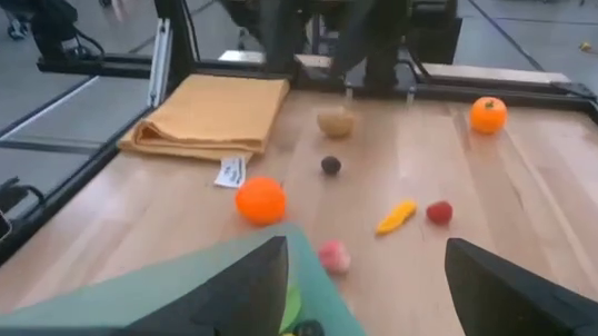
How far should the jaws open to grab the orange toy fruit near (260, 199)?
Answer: Just about 5.0 cm.
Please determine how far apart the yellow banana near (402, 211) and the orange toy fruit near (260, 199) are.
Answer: 15.4 cm
